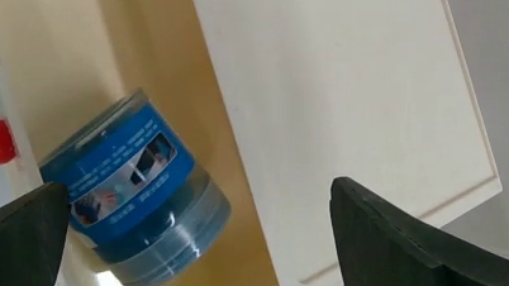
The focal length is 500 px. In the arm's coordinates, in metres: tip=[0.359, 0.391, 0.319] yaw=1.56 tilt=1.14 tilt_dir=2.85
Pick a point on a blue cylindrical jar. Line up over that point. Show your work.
Blue cylindrical jar: at (151, 210)
Going straight down, the gripper lands at: (132, 199)
Error right in the image ≈ 0.008 m
Error up in the image ≈ -0.004 m
Image right, in the arm's axes = (cos(yaw), sin(yaw)) = (cos(1.56), sin(1.56)) = (0.011, 1.000)
Image up, in the arm's axes = (-sin(yaw), cos(yaw)) = (-1.000, 0.011)
Move = error right * image right + error up * image up = 0.008 * (0.011, 1.000) + (-0.004) * (-1.000, 0.011) = (0.004, 0.008) m
New position = tip + move = (0.359, 0.391) + (0.004, 0.008) = (0.363, 0.399) m
Length of the move = sqrt(0.004^2 + 0.008^2) = 0.009 m
Lined up before moving (within 0.02 m)? 0.009 < 0.02, so yes
